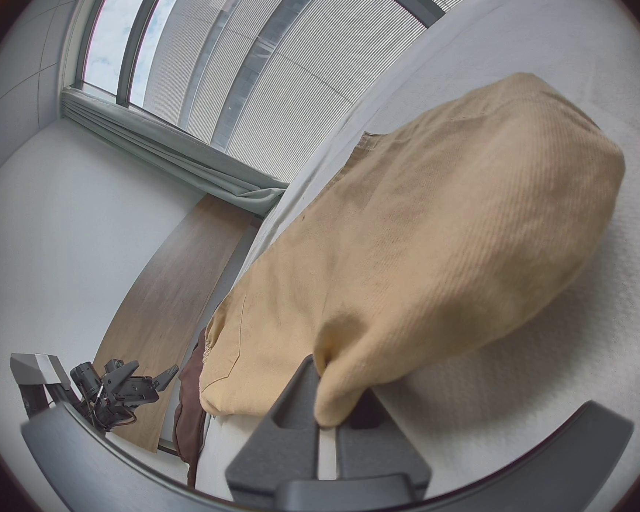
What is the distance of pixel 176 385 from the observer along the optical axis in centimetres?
61.2

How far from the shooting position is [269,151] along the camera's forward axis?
3.677 ft

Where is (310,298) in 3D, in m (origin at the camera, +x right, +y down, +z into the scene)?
(-0.007, 0.032, 0.144)

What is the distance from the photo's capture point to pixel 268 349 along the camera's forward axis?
148 mm

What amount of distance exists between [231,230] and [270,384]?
1239mm

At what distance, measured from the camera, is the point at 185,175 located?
104.8 centimetres

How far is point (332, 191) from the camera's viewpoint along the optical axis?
0.19 m

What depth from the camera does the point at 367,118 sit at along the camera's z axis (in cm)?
31.0

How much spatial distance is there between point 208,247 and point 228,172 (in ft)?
1.59

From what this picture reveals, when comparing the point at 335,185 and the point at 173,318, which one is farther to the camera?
the point at 173,318

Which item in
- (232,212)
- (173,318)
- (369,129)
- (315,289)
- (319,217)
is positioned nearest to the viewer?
(315,289)

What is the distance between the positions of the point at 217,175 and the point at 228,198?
0.16m

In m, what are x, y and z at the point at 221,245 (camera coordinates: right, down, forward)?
(-0.609, -0.067, 1.110)

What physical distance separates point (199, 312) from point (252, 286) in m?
0.82

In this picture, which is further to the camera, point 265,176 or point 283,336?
point 265,176

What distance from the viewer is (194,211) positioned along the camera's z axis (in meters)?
1.11

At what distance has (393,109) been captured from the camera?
0.21m

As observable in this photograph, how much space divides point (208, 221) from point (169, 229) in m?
0.25

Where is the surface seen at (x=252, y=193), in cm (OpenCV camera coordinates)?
(-42.6, -39.6, 114.4)

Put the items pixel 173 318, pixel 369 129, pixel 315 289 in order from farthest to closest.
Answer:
pixel 173 318, pixel 369 129, pixel 315 289

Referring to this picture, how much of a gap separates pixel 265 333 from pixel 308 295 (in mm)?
62

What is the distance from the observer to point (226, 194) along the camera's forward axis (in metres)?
1.13
